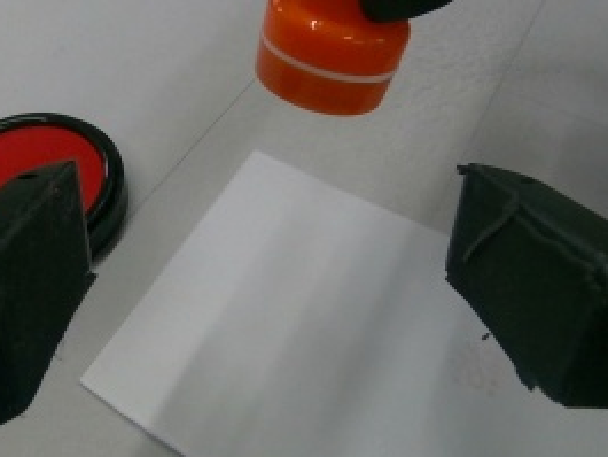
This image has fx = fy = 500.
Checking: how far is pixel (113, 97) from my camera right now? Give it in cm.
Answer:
about 20.6 cm
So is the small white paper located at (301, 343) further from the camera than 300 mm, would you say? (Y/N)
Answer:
N
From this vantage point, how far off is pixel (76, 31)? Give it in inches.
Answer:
about 9.0 in
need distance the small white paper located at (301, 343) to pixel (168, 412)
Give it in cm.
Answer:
about 4.5 cm
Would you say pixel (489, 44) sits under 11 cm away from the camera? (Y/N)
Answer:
N
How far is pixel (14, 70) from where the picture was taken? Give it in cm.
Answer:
about 20.9 cm
